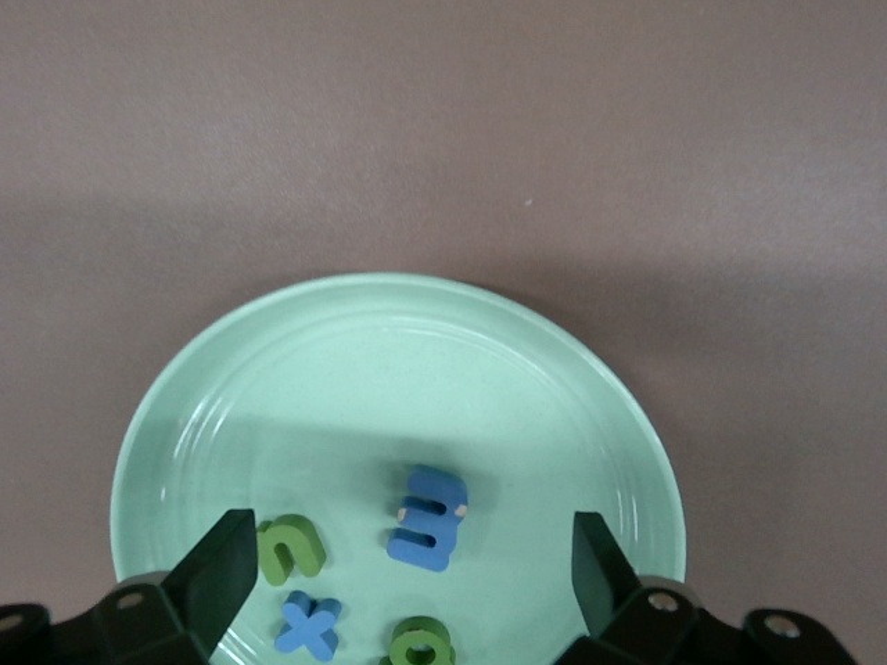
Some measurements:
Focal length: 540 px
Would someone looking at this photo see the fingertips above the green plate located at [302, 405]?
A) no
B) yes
A)
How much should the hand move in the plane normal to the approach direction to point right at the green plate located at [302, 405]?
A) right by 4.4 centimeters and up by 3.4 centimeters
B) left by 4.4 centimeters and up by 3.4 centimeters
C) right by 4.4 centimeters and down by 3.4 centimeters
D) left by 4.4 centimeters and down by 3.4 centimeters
B)
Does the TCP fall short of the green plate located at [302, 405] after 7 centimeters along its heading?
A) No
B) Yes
A)
